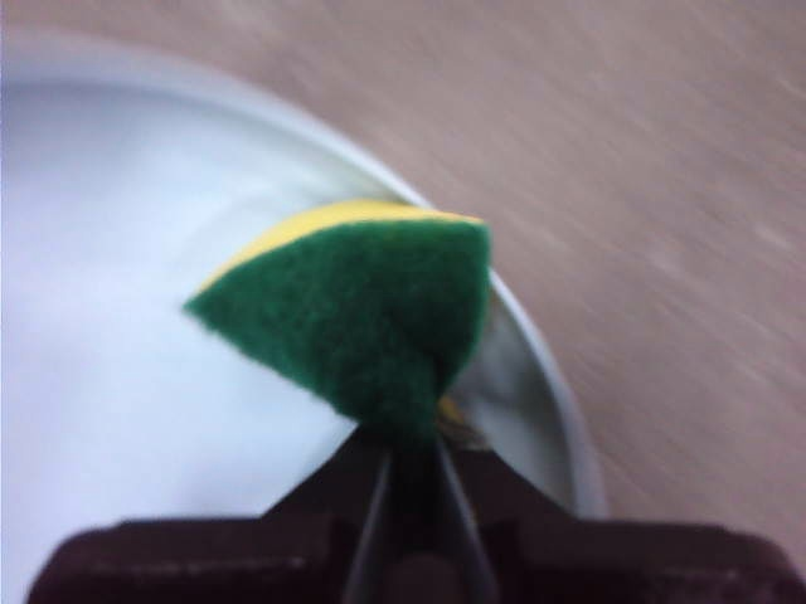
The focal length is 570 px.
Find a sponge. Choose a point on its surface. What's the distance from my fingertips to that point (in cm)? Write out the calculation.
Where the fingertips would meet: at (412, 409), depth ≈ 13.4 cm
Sponge: at (359, 296), depth ≈ 9.9 cm
Ahead = object depth - fingertip depth = 9.9 - 13.4 = -3.5 cm
Right of the fingertips ≈ -0.9 cm
Down from the fingertips ≈ -2.7 cm
Straight-line distance = sqrt(ahead^2 + right^2 + down^2) = sqrt((-3.5)^2 + (-0.9)^2 + (-2.7)^2) = 4.5 cm
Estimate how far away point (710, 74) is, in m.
0.438
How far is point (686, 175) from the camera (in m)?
0.394
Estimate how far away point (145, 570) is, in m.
0.053
